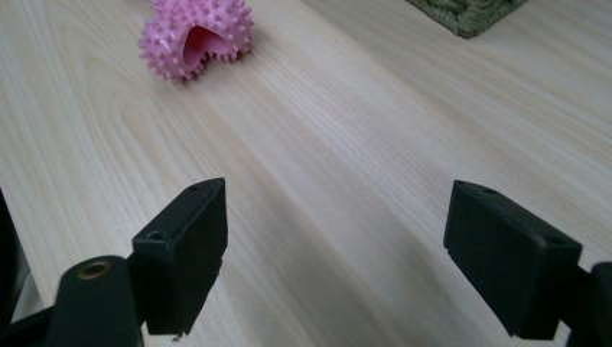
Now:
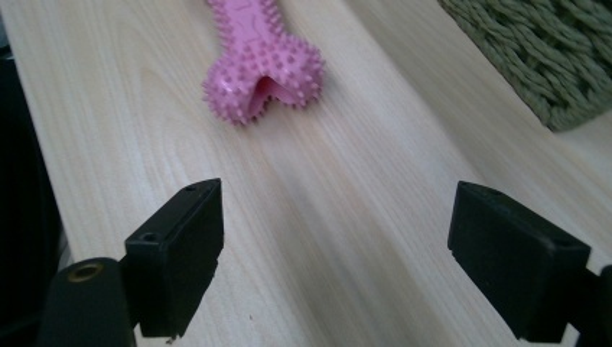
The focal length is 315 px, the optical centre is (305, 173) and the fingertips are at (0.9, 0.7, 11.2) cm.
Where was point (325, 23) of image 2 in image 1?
out of view
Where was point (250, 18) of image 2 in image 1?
out of view
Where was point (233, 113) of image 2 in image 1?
[169, 63]
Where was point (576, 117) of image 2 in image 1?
[477, 13]
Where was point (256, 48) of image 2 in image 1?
[184, 3]
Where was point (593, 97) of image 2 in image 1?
out of view
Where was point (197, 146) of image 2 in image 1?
[142, 111]
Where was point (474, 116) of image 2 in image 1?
[394, 39]
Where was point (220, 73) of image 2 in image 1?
[152, 27]
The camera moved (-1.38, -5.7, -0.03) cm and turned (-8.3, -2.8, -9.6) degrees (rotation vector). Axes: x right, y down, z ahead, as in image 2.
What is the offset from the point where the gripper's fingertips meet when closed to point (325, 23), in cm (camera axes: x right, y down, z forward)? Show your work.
Match in image 1: out of view, so can't triangulate
Estimated depth ≈ 17.8 cm
Right of the camera = (x - centre x) * depth / focal length = (325 - 305) * 17.8 / 315 = 1.1 cm
Down from the camera = (y - centre y) * depth / focal length = (23 - 173) * 17.8 / 315 = -8.5 cm
Offset = (right, down, depth) - fingertips = (1.1, -8.5, 17.8) - (0.9, 0.7, 11.2) = (0.2, -9.2, 6.6) cm
Between the fingers? no
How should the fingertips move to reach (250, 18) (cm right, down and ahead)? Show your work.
Match in image 1: out of view, so can't triangulate
Estimated depth ≈ 14.9 cm
Right of the camera = (x - centre x) * depth / focal length = (250 - 305) * 14.9 / 315 = -2.6 cm
Down from the camera = (y - centre y) * depth / focal length = (18 - 173) * 14.9 / 315 = -7.3 cm
Offset = (right, down, depth) - fingertips = (-2.6, -7.3, 14.9) - (0.9, 0.7, 11.2) = (-3.5, -8.0, 3.7) cm
Between the fingers? no
